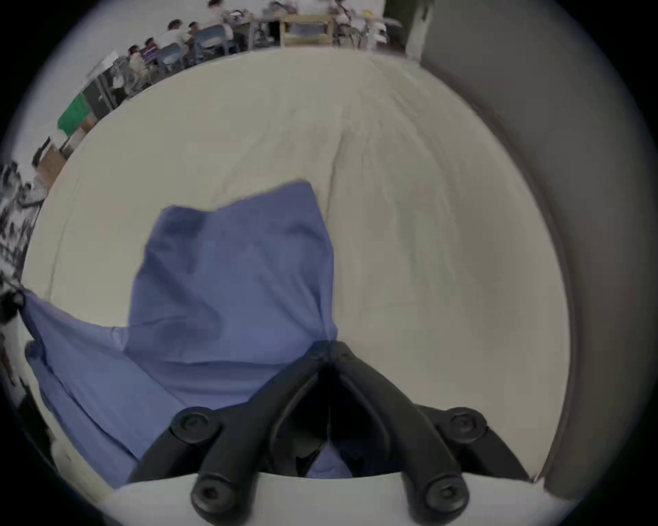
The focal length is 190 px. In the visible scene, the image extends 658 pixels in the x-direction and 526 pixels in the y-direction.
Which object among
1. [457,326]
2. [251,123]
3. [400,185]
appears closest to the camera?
[457,326]

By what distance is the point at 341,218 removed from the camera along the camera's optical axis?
0.507 ft

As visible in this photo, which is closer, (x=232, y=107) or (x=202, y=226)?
(x=202, y=226)

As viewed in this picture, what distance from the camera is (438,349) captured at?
130 millimetres

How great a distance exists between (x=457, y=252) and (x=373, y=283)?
0.291 feet

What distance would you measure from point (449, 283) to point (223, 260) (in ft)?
0.69

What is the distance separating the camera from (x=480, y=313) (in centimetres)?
13.9

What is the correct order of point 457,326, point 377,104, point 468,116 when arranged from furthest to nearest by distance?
point 468,116, point 377,104, point 457,326

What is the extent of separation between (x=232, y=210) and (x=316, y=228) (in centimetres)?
9.4

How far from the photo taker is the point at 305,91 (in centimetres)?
23.0

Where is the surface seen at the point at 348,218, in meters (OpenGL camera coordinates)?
(0.016, 0.037, -0.155)

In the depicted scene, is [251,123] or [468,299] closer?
[468,299]

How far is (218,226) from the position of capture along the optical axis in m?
0.18

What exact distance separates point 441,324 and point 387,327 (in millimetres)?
47

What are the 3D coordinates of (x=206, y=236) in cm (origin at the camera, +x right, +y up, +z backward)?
(-13.1, 2.9, -18.1)

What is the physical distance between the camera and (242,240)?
0.590 feet

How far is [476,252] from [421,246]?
2.64 inches

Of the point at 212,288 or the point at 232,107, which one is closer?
the point at 212,288

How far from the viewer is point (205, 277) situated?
172mm

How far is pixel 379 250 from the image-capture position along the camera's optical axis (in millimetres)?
148

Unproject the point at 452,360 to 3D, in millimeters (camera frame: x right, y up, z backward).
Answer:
(102, -80, -128)

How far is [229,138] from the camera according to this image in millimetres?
183

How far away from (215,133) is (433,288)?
0.30 meters
